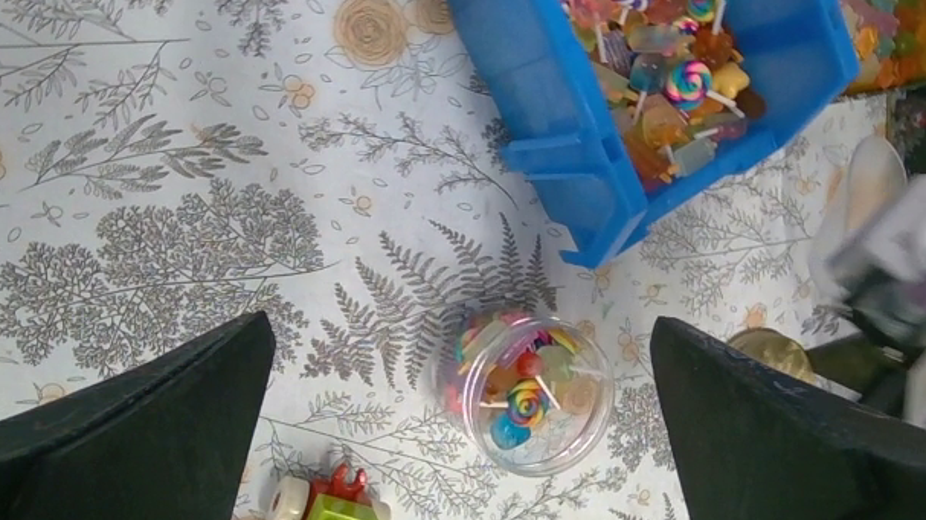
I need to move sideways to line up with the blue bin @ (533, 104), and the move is 3.6 cm to the right.
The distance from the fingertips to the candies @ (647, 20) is 27.6 cm.
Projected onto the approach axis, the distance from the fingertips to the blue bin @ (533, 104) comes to 18.8 cm.
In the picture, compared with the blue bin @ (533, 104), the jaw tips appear lower.
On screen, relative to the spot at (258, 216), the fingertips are lower.
